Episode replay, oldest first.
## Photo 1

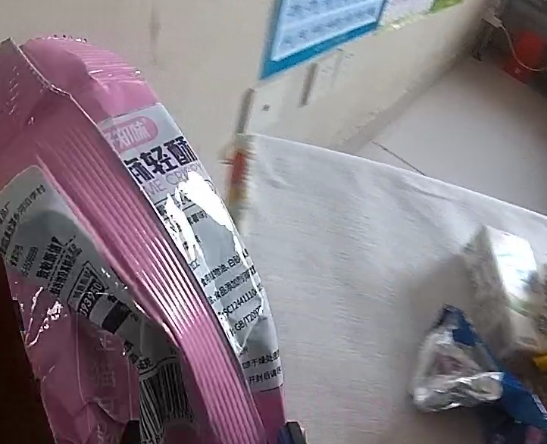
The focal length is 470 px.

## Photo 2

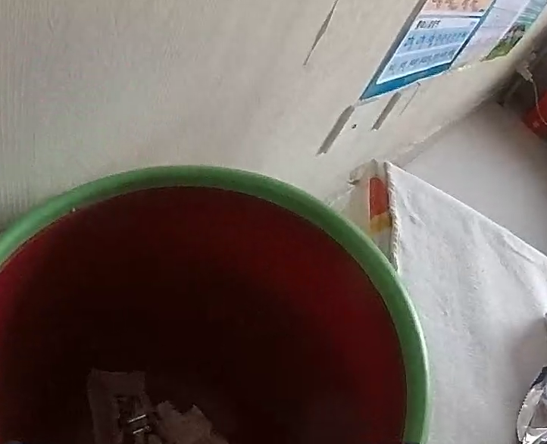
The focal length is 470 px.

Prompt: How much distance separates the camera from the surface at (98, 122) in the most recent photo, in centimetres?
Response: 25.4 centimeters

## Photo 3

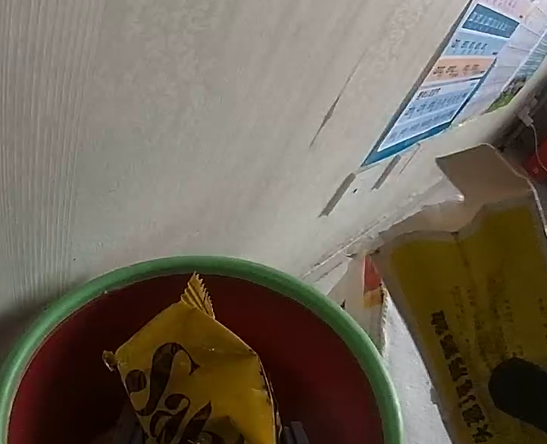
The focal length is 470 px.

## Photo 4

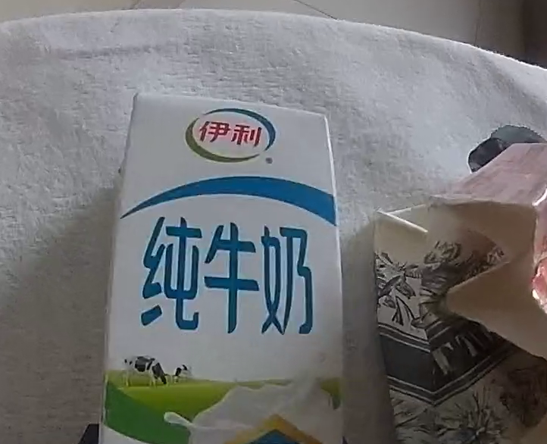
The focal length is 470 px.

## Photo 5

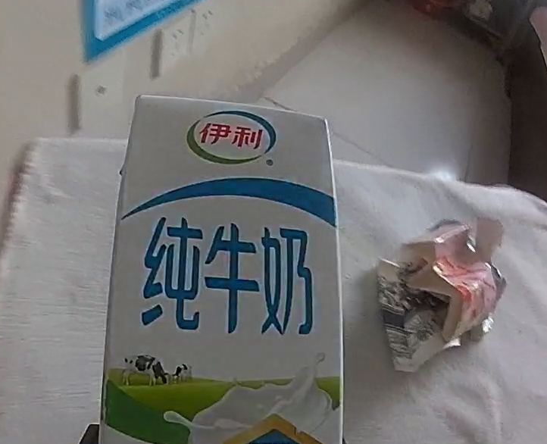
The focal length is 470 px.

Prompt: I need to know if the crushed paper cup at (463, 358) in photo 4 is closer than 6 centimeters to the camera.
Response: No

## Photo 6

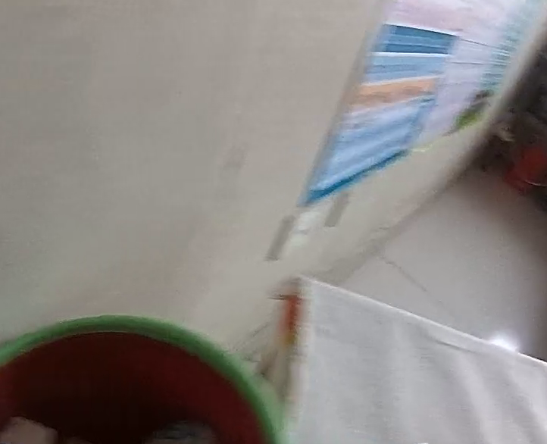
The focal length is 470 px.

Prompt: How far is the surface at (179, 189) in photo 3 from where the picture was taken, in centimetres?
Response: 32.5 centimeters

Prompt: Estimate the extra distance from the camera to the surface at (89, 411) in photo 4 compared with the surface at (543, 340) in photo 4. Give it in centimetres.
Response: 2.7 centimeters

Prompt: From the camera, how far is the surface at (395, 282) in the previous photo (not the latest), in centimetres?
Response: 29.6 centimeters

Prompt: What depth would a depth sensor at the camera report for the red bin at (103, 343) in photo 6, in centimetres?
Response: 31.8 centimeters

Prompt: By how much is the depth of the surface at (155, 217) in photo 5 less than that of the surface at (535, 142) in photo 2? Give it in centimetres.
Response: 197.2 centimeters

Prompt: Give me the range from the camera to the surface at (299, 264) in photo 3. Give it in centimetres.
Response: 82.4 centimeters

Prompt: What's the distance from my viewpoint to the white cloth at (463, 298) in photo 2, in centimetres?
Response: 34.8 centimeters

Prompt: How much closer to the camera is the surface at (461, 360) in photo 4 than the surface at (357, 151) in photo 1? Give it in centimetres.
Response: 109.4 centimeters

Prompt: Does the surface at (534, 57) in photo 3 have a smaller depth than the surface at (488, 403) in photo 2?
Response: No

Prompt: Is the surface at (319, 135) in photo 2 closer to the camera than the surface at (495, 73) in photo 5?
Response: Yes

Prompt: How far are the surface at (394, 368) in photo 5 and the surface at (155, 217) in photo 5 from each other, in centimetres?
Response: 24.1 centimeters

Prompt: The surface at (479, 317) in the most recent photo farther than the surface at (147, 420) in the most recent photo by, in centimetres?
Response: 93.7 centimeters

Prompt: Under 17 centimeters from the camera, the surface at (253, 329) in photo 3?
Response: No

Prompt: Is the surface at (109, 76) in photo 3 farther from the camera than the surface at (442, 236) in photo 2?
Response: No

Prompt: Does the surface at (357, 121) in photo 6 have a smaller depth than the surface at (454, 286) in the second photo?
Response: No

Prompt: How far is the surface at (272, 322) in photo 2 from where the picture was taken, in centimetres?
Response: 32.3 centimeters

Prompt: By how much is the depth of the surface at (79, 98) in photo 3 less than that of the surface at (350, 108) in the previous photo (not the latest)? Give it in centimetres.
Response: 110.3 centimeters

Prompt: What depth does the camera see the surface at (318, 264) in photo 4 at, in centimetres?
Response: 10.3 centimeters

